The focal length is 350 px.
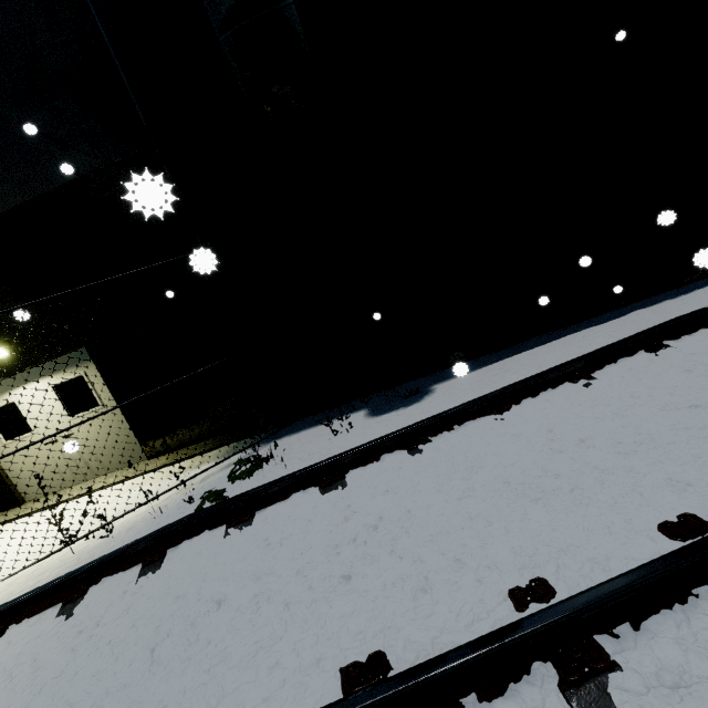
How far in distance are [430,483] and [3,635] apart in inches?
153

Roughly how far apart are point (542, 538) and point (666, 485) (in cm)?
79

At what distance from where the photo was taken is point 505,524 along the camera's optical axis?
2.22m

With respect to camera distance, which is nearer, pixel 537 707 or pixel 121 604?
pixel 537 707

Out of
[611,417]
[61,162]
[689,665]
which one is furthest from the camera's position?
[61,162]

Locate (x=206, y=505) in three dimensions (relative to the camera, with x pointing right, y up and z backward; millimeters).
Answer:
(-1605, -1641, -3848)

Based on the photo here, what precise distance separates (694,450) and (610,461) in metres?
0.45

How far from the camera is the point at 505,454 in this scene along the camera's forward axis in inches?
113

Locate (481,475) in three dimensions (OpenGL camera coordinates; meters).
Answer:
(0.99, -0.94, -2.74)

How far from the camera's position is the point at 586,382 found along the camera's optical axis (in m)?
3.46

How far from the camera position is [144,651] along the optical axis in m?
2.30

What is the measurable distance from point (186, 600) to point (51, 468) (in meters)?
6.80

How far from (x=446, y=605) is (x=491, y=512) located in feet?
2.26

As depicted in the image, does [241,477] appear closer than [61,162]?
Yes

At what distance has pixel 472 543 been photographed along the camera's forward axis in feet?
7.07

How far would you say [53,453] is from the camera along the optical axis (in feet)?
23.5

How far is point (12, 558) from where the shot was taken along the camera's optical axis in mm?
5219

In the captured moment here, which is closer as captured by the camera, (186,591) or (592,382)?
(186,591)

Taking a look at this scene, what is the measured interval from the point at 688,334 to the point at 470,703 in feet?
13.2

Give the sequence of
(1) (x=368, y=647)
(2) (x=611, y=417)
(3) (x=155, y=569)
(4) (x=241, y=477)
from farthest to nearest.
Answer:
(4) (x=241, y=477) → (3) (x=155, y=569) → (2) (x=611, y=417) → (1) (x=368, y=647)

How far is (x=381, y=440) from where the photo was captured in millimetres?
3463

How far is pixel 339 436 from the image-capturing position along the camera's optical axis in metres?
4.34

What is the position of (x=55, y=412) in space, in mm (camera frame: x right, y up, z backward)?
(-5839, -1138, -6934)
